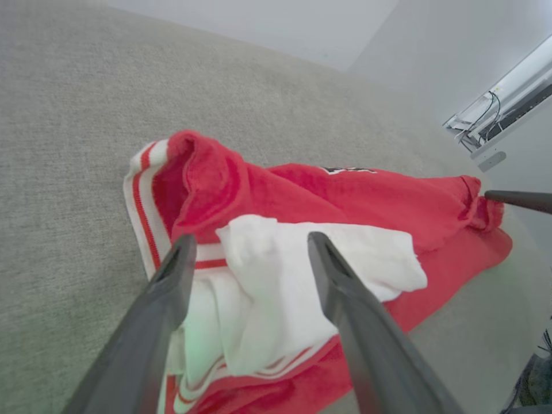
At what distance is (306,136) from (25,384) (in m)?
0.25

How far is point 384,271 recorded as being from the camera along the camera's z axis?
0.15 m

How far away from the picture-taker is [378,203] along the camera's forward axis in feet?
0.85

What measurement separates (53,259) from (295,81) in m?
0.30

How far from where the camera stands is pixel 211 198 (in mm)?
128

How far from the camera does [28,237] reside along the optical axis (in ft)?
0.39

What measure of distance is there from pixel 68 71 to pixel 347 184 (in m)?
0.22

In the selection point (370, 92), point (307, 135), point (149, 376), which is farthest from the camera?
point (370, 92)

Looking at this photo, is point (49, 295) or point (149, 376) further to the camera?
point (49, 295)

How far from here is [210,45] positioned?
287mm

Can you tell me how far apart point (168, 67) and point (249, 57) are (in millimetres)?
115

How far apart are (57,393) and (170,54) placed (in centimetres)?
25.5

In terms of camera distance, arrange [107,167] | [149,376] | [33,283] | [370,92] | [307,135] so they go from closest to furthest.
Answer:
1. [149,376]
2. [33,283]
3. [107,167]
4. [307,135]
5. [370,92]

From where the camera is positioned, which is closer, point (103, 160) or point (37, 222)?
point (37, 222)

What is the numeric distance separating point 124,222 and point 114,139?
0.06m

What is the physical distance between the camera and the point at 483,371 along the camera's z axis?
0.24 metres

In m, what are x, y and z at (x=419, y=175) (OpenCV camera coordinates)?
(0.171, -0.038, 0.354)

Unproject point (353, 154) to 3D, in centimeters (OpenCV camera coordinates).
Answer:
(7.9, -5.5, 30.0)

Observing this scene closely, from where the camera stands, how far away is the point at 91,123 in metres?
0.16

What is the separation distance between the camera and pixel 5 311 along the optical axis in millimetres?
103

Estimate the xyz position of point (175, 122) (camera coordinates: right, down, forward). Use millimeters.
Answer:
(-73, -61, 198)

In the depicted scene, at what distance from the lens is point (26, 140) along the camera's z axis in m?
0.14

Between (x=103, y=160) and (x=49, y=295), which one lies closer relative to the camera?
(x=49, y=295)
